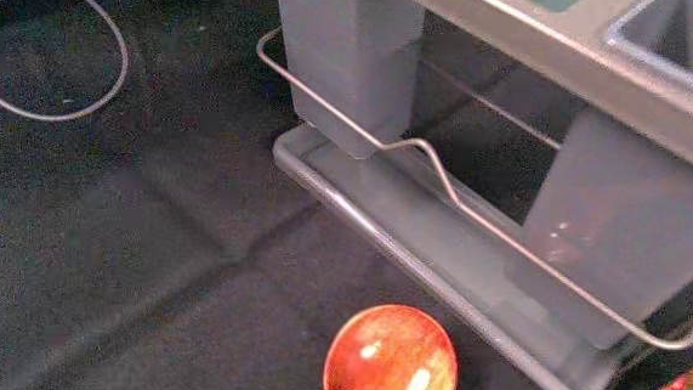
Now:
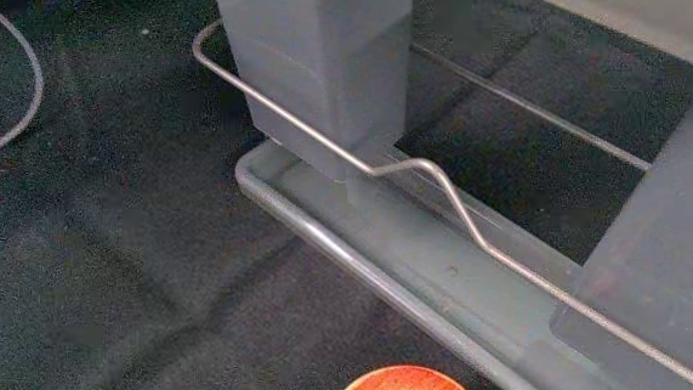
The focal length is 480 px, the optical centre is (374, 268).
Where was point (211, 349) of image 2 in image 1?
[247, 280]
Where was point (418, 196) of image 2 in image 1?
[418, 177]
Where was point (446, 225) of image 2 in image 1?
[436, 202]
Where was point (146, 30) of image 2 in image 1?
[203, 27]
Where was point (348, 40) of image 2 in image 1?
[375, 53]
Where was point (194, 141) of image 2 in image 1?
[241, 121]
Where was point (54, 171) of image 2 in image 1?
[127, 136]
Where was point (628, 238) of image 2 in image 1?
[549, 198]
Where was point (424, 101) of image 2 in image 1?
[430, 104]
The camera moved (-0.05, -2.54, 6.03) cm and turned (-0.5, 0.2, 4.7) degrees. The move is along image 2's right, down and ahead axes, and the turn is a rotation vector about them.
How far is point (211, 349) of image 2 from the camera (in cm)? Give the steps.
In image 1: (247, 280)
Lens distortion: small
Without the rotation = (247, 280) rotated by (0.5, -0.2, -4.7) degrees = (246, 286)
Parallax in y = 286 - 349 = -63 px
Pixels from centre = 286 - 268 = 18 px
Depth = (focal length * move down - pixels from centre * move ahead) / parallax = (480 * (-2.54) - 18 * 6.03) / (-63) = (-1219.2 - 108.54) / (-63) = -1327.74 / (-63) = 21.1 cm
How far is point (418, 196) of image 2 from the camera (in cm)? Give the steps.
In image 1: (418, 177)
Lens distortion: small
Without the rotation = (418, 177) rotated by (0.5, -0.2, -4.7) degrees = (409, 169)
Parallax in y = 169 - 196 = -27 px
Pixels from centre = 169 - 268 = -99 px
Depth = (focal length * move down - pixels from centre * move ahead) / parallax = (480 * (-2.54) - (-99) * 6.03) / (-27) = (-1219.2 - (-596.97)) / (-27) = -622.23 / (-27) = 23.0 cm
